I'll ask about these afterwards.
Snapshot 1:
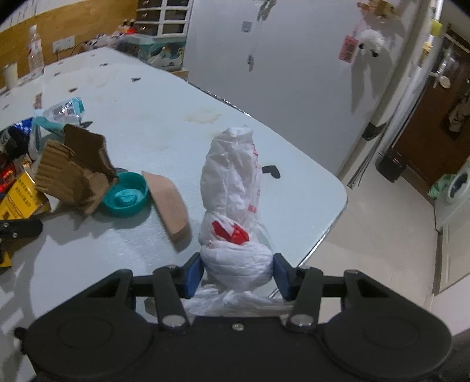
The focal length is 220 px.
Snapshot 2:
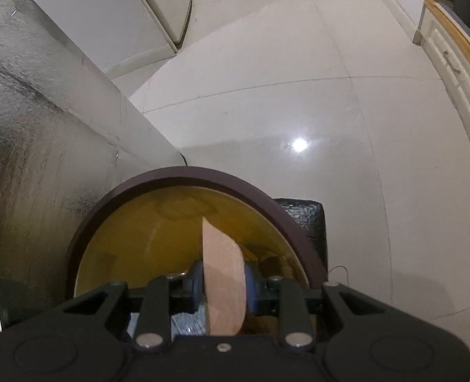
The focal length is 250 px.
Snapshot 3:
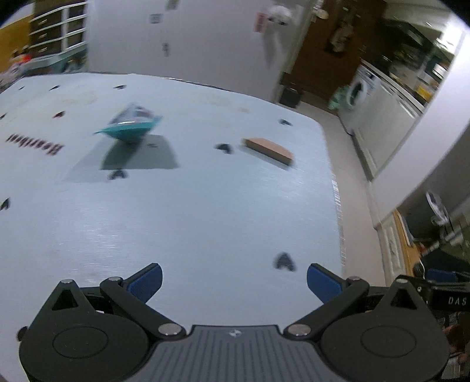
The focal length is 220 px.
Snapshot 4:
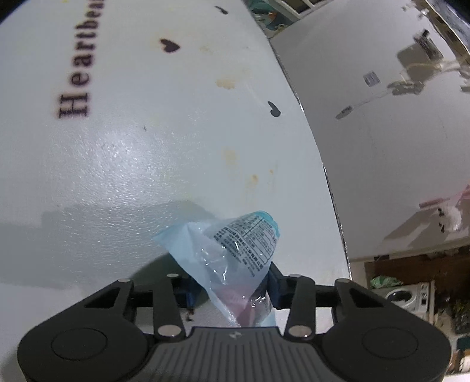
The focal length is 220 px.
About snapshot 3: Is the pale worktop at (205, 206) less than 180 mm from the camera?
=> Nope.
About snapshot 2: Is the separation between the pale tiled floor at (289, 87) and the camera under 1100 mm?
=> Yep.
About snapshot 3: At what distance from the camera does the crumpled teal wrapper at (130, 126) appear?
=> Maybe 269 mm.
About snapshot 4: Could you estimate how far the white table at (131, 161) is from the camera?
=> Looks like 156 mm.
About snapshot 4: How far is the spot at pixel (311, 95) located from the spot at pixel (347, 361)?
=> My estimate is 997 mm.
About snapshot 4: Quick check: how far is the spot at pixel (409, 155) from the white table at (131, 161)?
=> About 832 mm apart.
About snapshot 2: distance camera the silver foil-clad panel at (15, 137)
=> Maybe 232 mm.
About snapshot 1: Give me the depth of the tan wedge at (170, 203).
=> That's 198 mm.
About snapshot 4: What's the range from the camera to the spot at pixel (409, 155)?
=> It's about 597 mm away.
